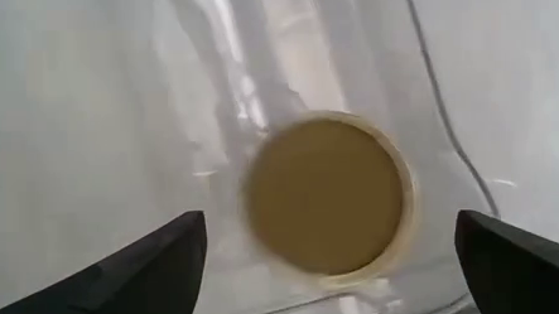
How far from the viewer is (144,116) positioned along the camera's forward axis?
0.263m

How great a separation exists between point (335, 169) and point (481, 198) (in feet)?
0.484

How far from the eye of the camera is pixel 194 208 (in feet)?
0.855

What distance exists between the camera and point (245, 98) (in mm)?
253

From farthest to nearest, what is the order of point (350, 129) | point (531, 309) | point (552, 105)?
point (552, 105), point (350, 129), point (531, 309)

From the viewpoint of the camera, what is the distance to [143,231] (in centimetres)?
26.6

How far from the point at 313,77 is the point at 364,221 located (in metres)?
0.137

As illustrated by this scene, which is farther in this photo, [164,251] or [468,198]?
[468,198]

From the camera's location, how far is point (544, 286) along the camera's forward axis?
0.071m

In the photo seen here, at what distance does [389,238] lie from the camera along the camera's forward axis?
12.6 centimetres

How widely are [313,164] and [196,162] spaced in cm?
14.4

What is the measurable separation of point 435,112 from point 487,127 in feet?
0.101

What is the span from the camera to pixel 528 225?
0.231m

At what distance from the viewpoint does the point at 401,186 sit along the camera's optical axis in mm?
126

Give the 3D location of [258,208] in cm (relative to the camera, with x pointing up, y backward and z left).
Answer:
(-1.6, -13.1, 0.7)

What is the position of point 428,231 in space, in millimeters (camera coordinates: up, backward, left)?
(-44, -239, -89)

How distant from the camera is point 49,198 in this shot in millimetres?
275

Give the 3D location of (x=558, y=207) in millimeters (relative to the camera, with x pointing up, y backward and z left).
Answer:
(-29, -229, -161)

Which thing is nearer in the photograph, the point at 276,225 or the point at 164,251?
the point at 164,251

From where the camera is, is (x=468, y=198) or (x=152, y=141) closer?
(x=468, y=198)

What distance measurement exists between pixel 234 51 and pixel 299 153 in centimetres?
14.3

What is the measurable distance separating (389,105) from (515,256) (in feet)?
0.557

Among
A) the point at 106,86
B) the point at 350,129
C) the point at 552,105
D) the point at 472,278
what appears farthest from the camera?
the point at 106,86
